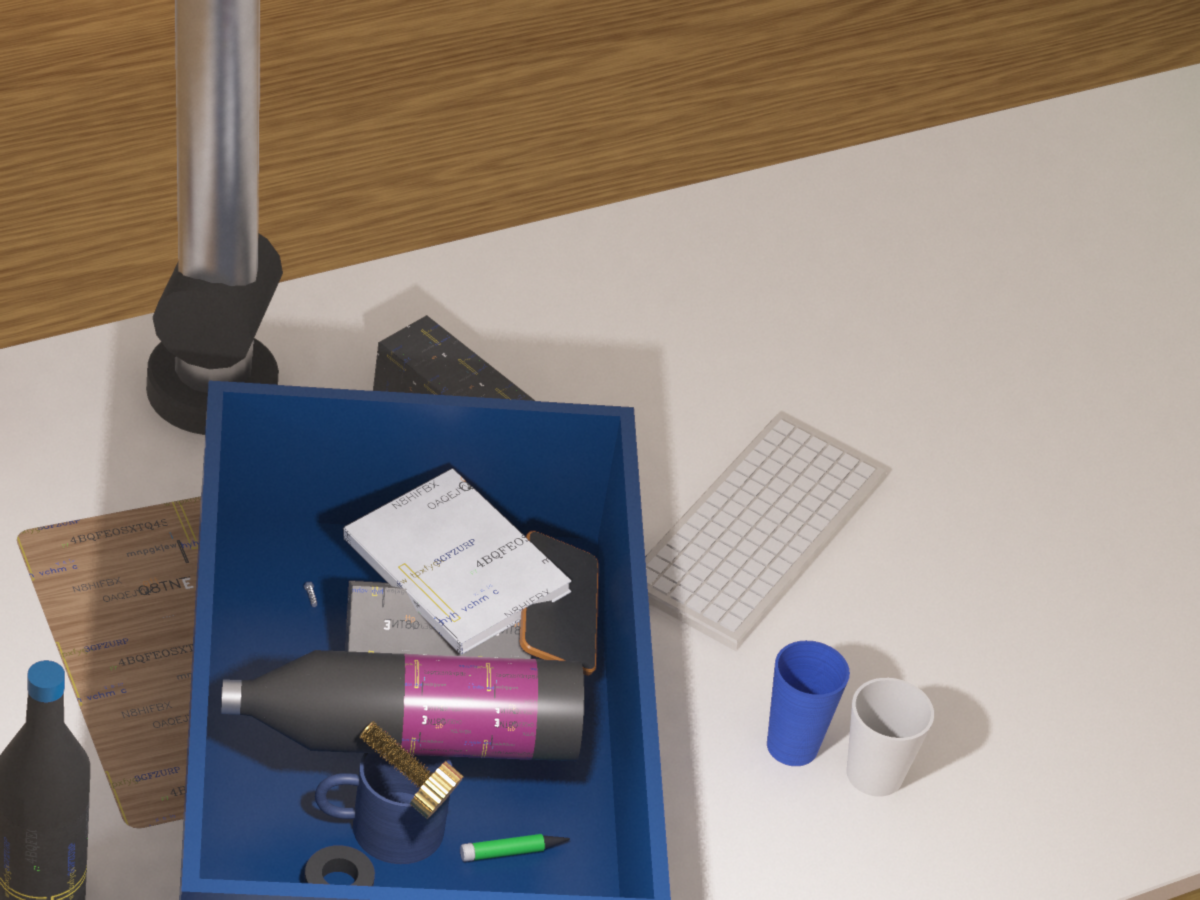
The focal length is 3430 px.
Work out how far the book at (456,560) is from the cup at (804,700). Tell me briefly.
=> roughly 0.34 m
What distance separates the cup at (804,700) from the camera? Tell me briefly.
=> Approximately 3.09 m.
The spot at (844,59): less than 11 m from camera?
=> Yes
Can you tell how far the book at (456,560) is from the camera? Tell me briefly.
=> Around 3.13 m.
I need to know: is the bottle at (420,703) over 7 m from the camera?
=> No
Estimate how far from the lens the spot at (575,99) is. Tell me briefly.
=> About 4.99 m.
Let me know the depth of the spot at (930,735). Tell me briefly.
=> That's 3.22 m.
Say the depth of the spot at (838,382). Tell me briefly.
=> It's roughly 3.55 m from the lens.
